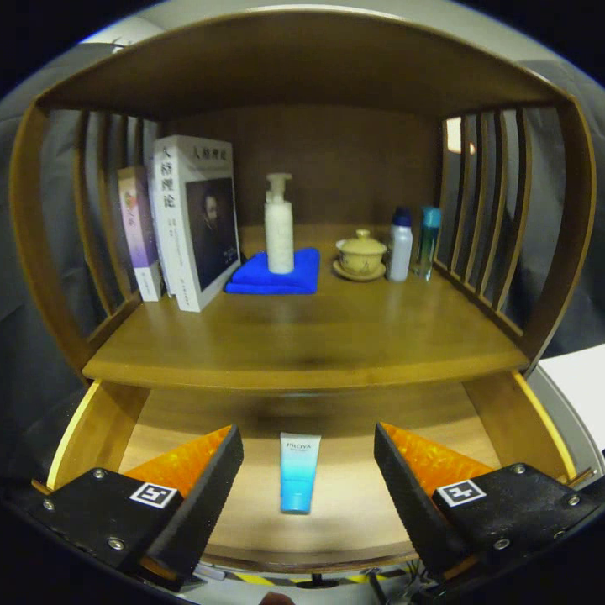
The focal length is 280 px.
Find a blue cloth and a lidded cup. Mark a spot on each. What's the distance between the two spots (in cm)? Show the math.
Blue cloth: at (272, 281), depth ≈ 40.2 cm
Lidded cup: at (361, 255), depth ≈ 40.1 cm
Difference across the image ≈ 14.1 cm
Depth difference = 40.2 - 40.1 = 0.1 cm
Straight-line distance = sqrt(difference across the image^2 + depth difference^2) = sqrt(14.1^2 + 0.1^2) = 14.1 cm
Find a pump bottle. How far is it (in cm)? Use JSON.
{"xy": [279, 225], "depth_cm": 39.4}
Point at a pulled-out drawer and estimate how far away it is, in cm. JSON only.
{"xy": [97, 424], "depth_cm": 22.4}
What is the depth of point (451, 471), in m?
0.080
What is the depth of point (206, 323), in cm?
33.5
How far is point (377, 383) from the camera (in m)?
0.245
